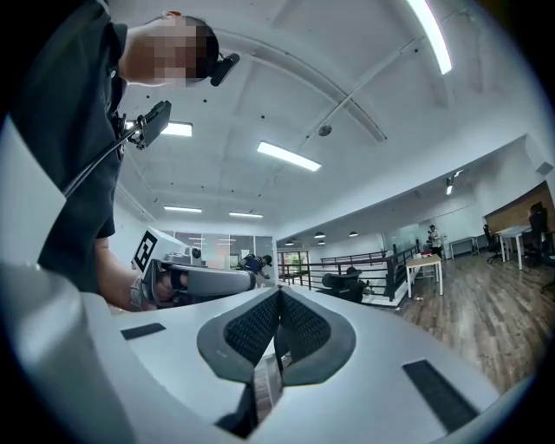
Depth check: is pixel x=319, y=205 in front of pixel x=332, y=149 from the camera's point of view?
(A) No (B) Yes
A
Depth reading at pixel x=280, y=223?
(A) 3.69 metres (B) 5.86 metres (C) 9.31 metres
B
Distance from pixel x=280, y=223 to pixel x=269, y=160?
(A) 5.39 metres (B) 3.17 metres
B
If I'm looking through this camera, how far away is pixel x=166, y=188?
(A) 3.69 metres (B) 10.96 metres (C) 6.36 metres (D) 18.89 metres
A
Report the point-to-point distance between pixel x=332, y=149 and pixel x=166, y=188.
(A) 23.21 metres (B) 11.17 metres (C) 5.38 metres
C
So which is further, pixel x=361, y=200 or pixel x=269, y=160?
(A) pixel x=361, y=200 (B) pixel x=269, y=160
B
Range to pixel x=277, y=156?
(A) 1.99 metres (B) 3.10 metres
A
